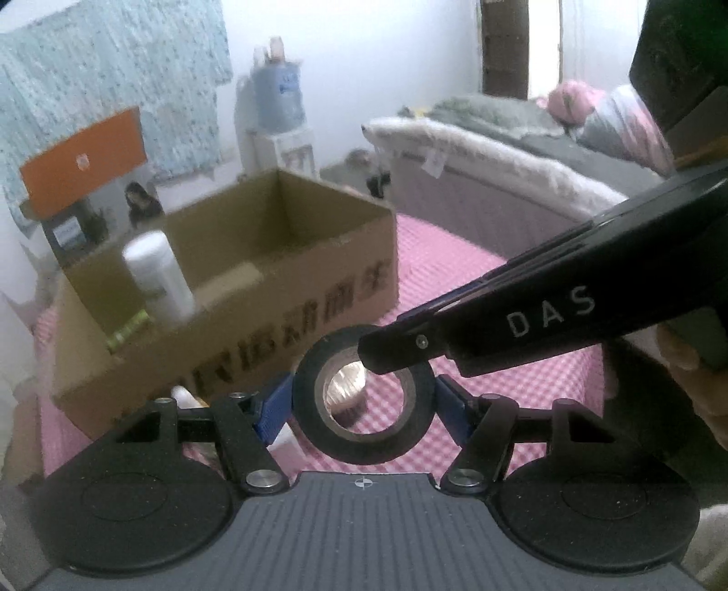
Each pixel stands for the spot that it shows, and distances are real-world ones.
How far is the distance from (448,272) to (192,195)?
1689 millimetres

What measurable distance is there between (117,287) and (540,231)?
0.688 metres

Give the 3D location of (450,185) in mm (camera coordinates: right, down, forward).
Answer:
(189, -259, 718)

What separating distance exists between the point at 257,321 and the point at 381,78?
2.325 m

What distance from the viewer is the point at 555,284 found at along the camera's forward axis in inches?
2.44

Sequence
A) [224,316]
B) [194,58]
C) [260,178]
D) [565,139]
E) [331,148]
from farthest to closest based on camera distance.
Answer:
1. [331,148]
2. [194,58]
3. [565,139]
4. [260,178]
5. [224,316]

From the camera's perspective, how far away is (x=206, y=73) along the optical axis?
1.325 metres

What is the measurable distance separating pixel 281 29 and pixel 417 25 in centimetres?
110.0

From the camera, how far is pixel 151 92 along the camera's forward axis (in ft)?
3.914

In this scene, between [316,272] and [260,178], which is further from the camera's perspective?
[260,178]

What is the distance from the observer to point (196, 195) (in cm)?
163.3

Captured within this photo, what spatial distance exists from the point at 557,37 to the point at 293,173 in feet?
9.345

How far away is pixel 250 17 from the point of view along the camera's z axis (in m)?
1.277

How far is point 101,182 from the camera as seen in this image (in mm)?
798

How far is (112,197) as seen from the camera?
33.49 inches

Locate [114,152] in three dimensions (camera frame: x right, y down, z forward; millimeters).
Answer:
(-793, -473, 787)

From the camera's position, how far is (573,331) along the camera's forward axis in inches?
2.47

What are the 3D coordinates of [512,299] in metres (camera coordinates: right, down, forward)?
(0.033, 0.000, 0.071)

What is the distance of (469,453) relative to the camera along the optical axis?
7.2cm

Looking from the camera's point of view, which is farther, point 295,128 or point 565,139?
point 295,128

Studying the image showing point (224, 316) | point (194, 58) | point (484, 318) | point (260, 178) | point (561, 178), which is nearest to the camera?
point (484, 318)

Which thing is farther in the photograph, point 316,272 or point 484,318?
point 316,272

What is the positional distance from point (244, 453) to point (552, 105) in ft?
4.103
